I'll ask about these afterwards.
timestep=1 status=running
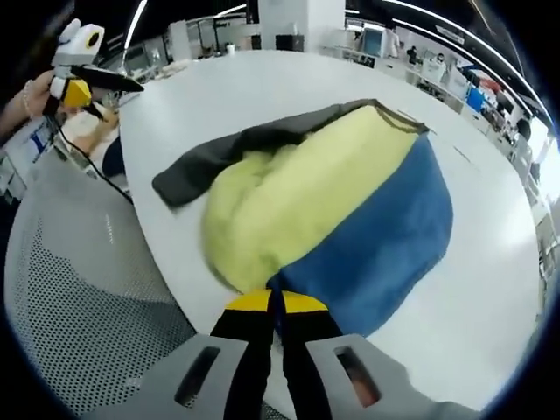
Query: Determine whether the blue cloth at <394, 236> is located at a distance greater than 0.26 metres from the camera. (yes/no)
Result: no
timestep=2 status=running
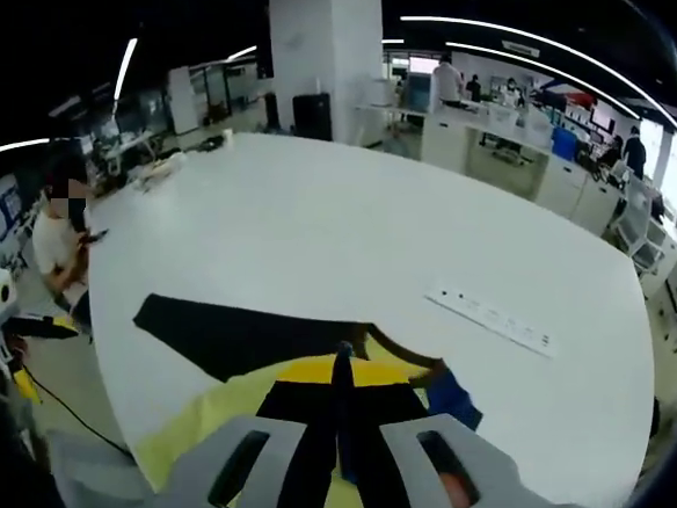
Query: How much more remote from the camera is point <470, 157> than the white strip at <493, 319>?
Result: 1.93 metres
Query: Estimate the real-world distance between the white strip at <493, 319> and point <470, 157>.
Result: 2.56 metres
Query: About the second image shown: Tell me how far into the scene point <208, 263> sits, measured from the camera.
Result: 0.50 metres
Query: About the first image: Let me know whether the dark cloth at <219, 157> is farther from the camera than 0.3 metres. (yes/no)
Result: no
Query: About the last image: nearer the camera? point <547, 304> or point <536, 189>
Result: point <547, 304>
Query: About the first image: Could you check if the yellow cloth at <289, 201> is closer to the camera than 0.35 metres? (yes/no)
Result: yes
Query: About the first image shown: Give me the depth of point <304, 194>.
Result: 0.17 metres
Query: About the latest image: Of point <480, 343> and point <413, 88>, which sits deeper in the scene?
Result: point <413, 88>
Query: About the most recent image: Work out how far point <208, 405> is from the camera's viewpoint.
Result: 0.26 metres
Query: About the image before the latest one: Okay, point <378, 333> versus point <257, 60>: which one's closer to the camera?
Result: point <378, 333>
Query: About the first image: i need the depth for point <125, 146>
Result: 0.31 metres
